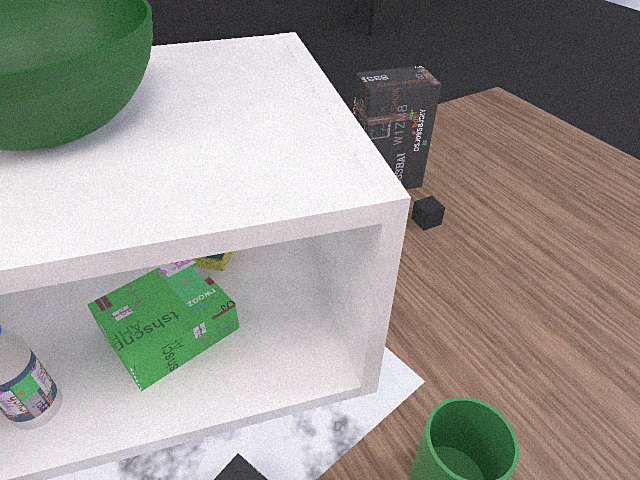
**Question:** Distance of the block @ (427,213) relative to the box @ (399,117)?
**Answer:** 135 mm

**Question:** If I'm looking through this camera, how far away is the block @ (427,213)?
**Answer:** 634 mm

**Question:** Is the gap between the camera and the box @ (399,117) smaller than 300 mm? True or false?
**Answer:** False

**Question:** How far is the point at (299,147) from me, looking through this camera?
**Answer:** 350 mm

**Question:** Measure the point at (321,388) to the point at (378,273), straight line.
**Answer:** 166 mm

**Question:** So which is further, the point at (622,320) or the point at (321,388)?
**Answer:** The point at (622,320)

